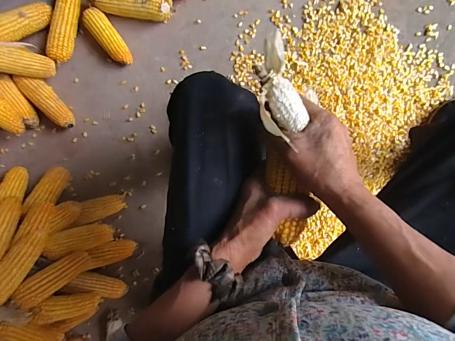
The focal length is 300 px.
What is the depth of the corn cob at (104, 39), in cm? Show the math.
Edges: (85, 9), (130, 64)
Real size ≈ 17.8 cm
Size in pixels = √((130 − 85)² + (64 − 9)²) = 71 px
Distance = focal length × real size ÷ size in pixels = 300 × 17.8 ÷ 71 = 75.2 cm
